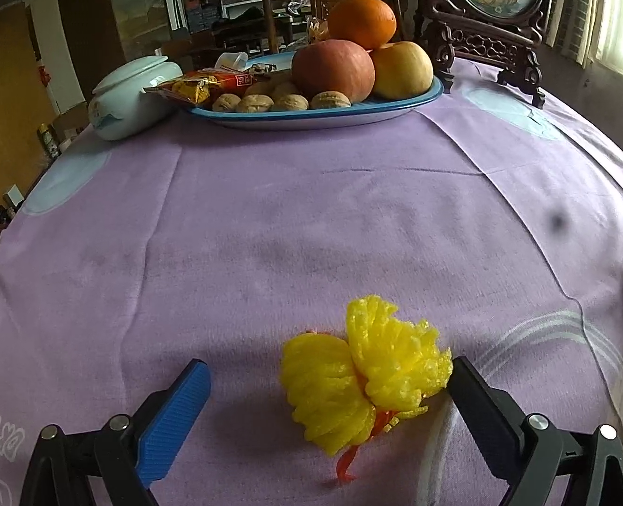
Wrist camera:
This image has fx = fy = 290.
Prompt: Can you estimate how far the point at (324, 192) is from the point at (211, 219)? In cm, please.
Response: 7

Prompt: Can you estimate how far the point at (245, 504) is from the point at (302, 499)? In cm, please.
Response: 2

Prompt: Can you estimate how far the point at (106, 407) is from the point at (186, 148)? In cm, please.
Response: 22

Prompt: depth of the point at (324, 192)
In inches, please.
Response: 7

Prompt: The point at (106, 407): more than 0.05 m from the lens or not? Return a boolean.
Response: true

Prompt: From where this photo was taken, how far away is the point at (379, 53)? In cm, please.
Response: 25

